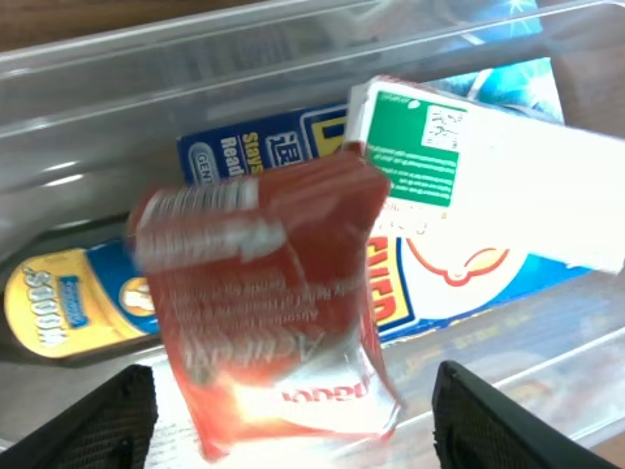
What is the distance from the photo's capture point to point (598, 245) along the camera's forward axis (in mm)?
173

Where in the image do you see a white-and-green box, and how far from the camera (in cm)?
[516, 184], 16.1 cm

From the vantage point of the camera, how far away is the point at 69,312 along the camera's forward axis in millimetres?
134

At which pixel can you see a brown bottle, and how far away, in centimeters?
(35, 302), 13.4 centimeters

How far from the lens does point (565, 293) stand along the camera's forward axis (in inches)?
9.65

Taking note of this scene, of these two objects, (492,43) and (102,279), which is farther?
(492,43)

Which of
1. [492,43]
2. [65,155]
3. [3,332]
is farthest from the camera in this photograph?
[492,43]

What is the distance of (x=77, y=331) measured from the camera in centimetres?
13.5

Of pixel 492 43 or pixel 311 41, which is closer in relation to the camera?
pixel 311 41

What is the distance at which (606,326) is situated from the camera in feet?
0.831

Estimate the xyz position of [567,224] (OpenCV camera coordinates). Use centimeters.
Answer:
(9.8, -0.4, 16.8)

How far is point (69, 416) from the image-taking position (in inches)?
2.90

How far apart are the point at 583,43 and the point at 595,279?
13.3 centimetres

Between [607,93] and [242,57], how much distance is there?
208 mm

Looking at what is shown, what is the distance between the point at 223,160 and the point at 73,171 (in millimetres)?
71

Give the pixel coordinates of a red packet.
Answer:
(262, 313)

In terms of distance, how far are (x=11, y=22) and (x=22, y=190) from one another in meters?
0.069

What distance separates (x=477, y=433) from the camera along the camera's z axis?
0.253 ft

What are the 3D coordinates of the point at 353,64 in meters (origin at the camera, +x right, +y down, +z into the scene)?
(0.020, -0.083, 0.207)

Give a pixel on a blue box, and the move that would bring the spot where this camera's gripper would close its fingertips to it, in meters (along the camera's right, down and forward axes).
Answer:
(477, 293), offset (0.070, -0.011, 0.071)

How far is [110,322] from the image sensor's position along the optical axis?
0.450 feet
